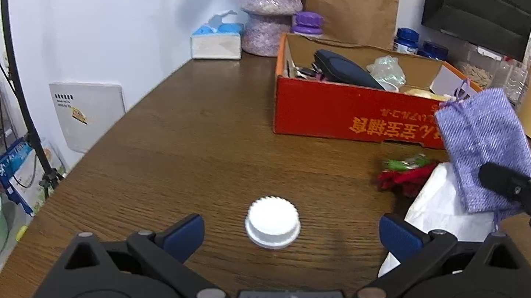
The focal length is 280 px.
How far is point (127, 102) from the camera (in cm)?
78.4
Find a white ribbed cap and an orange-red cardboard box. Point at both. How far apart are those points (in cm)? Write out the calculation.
White ribbed cap: at (272, 224), depth: about 19.2 cm
Orange-red cardboard box: at (311, 108), depth: about 29.3 cm
Difference in the image plane: about 10.3 cm
Depth difference = 29.3 - 19.2 = 10.1 cm
Straight-line distance = sqrt(difference in the image plane^2 + depth difference^2) = sqrt(10.3^2 + 10.1^2) = 14.4 cm
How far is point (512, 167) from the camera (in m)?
0.149
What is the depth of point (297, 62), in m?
0.486
